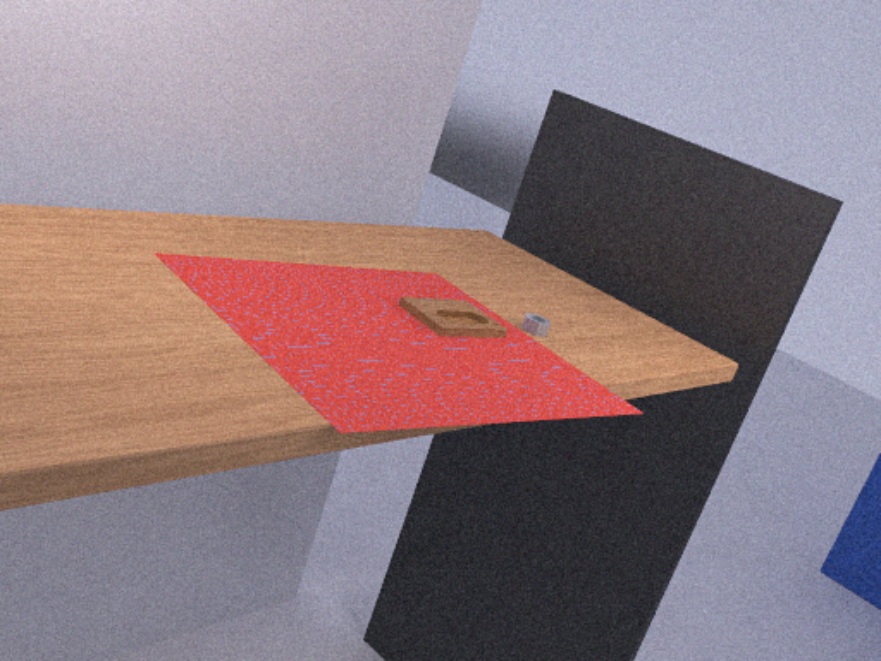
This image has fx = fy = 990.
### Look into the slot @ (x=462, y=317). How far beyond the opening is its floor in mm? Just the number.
8

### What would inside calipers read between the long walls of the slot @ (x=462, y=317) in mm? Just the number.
36

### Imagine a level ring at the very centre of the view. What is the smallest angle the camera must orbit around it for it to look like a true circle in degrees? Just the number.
72

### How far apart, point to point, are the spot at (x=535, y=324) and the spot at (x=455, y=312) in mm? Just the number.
111

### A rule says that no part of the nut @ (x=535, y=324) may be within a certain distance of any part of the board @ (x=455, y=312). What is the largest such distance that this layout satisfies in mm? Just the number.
54

